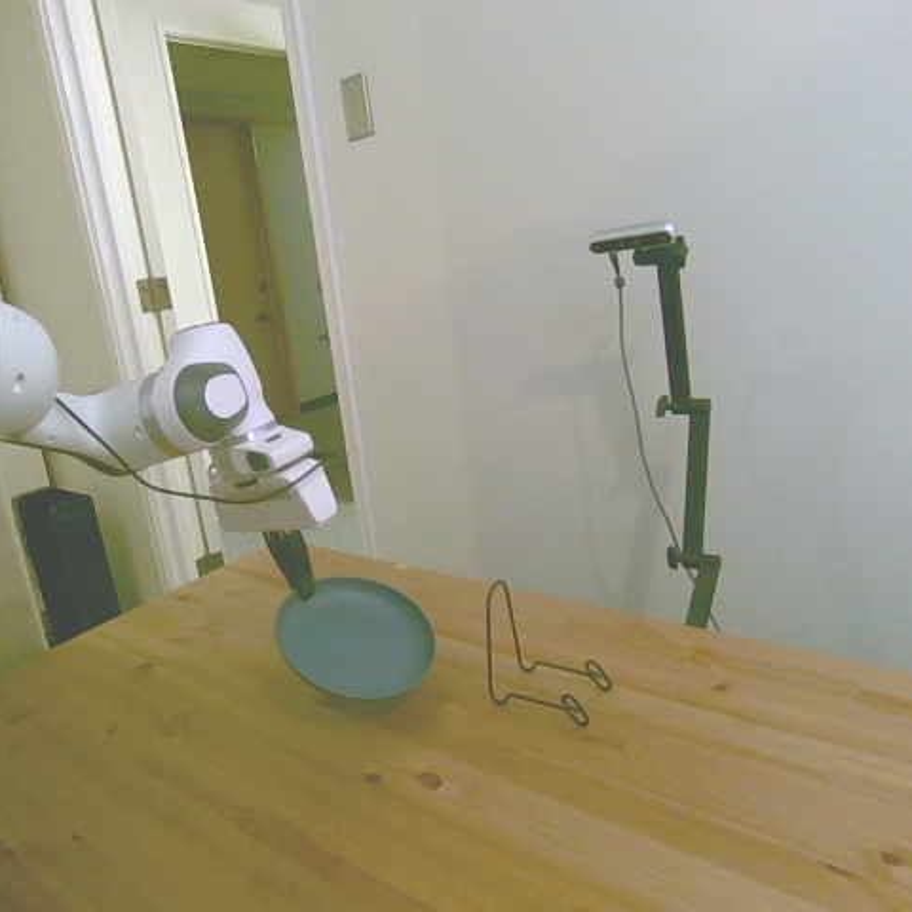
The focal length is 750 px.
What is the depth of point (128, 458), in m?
0.799
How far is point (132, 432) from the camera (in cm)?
77.4
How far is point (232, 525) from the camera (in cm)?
95.4
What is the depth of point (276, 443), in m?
0.843
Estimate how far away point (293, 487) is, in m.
0.828
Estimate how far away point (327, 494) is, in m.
0.848
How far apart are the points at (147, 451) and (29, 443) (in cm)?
11.3
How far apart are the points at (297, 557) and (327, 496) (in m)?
0.109
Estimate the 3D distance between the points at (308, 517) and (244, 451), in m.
0.104
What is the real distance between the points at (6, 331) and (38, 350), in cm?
3.0
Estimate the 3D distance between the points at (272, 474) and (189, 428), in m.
0.119
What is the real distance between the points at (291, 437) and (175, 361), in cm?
15.3
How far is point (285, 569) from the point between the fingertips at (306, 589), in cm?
3.9
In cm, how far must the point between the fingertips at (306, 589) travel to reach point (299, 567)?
3.9
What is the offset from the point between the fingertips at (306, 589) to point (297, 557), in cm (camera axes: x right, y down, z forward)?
-0.9, -4.4, -2.6
